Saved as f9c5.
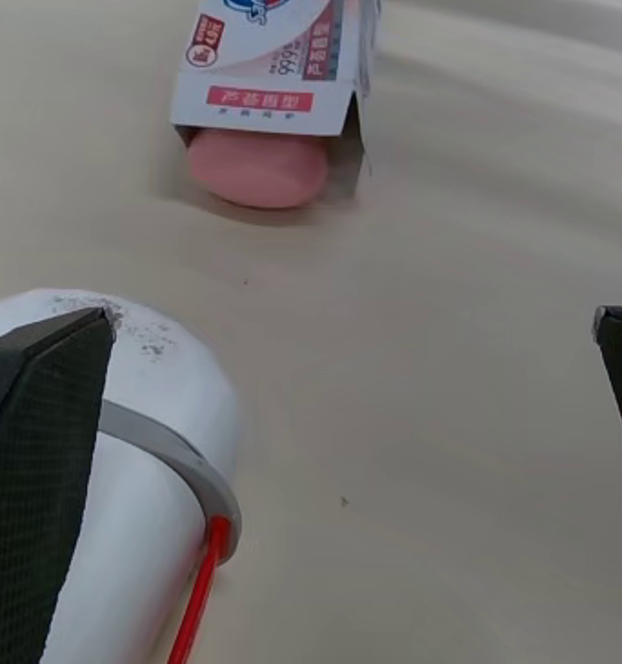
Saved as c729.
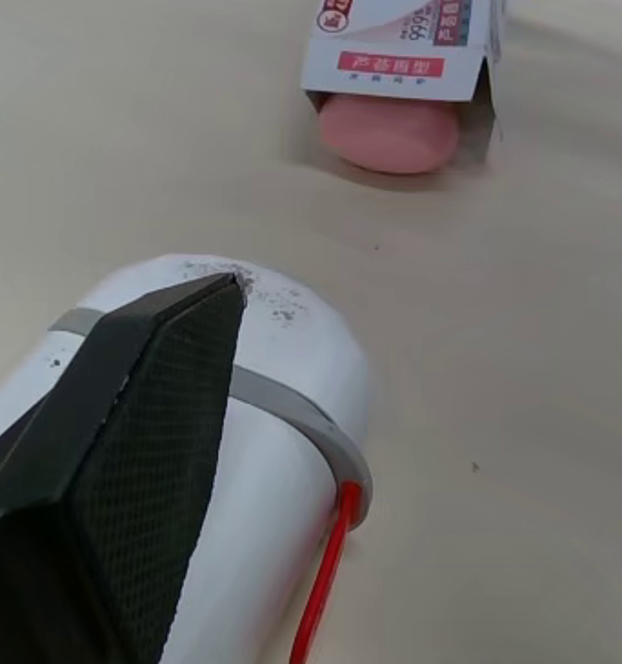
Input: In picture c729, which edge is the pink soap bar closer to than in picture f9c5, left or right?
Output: right
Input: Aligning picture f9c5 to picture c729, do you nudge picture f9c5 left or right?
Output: right
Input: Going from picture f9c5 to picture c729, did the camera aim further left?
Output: yes
